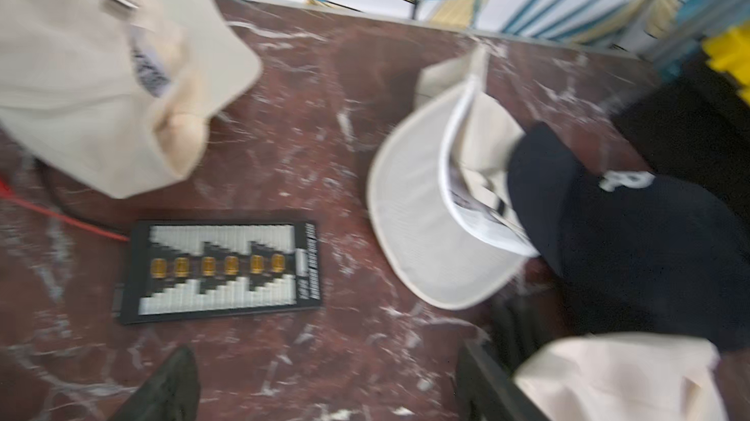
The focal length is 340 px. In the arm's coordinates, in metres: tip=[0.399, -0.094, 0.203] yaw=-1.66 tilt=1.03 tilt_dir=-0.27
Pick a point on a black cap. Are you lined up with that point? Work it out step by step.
Black cap: pixel (645, 245)
Spot straight below the gripper: (251, 371)
Error right in the image ≈ 0.323 m
Error up in the image ≈ 0.090 m
Image right, in the arm's axes = (cos(yaw), sin(yaw)) = (cos(-1.66), sin(-1.66)) = (-0.089, -0.996)
Image up, in the arm's axes = (-sin(yaw), cos(yaw)) = (0.996, -0.089)
Move = error right * image right + error up * image up = 0.323 * (-0.089, -0.996) + 0.090 * (0.996, -0.089) = (0.061, -0.330) m
Goal = tip + move = (0.399, -0.094) + (0.061, -0.330) = (0.460, -0.424) m
Distance to move = sqrt(0.061^2 + (-0.330)^2) = 0.336 m
Lined up (within 0.02 m)? 0.336 >= 0.02, so no
